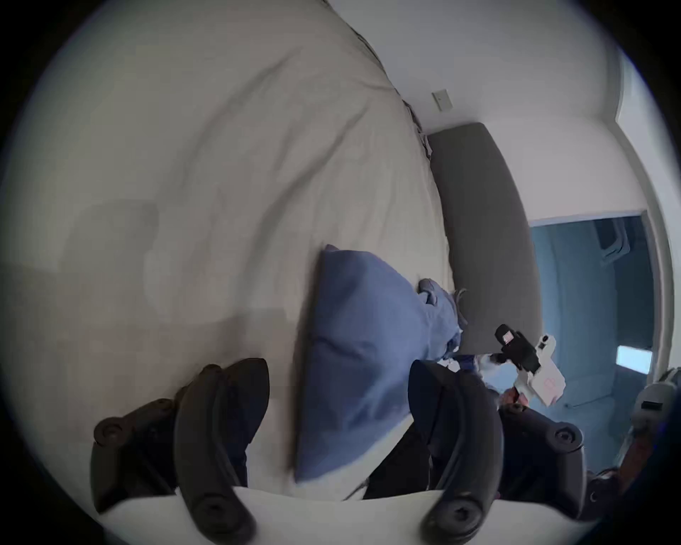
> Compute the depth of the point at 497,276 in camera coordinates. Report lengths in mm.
about 818 millimeters
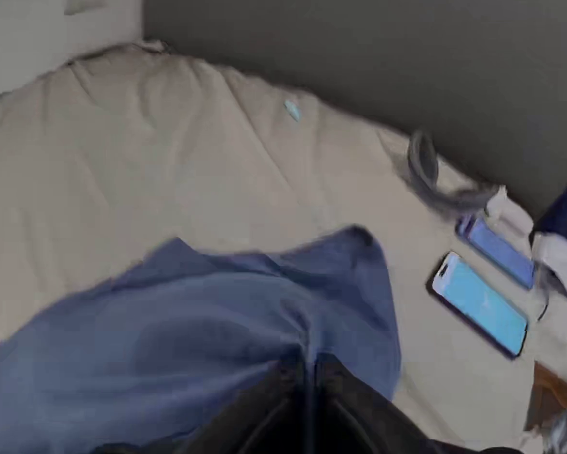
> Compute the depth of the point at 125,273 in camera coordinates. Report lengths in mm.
about 238 millimeters
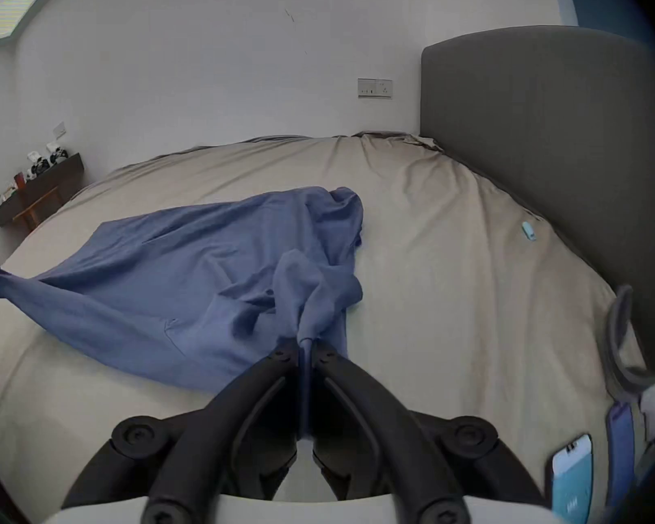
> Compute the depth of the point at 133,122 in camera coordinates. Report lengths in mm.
about 850 millimeters
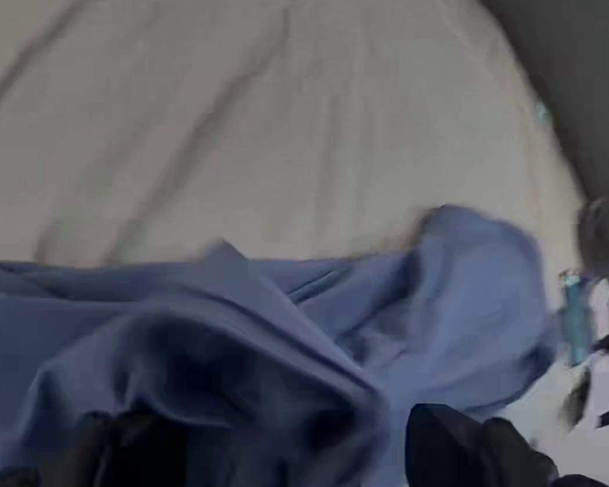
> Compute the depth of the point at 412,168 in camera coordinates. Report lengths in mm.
about 261 millimeters
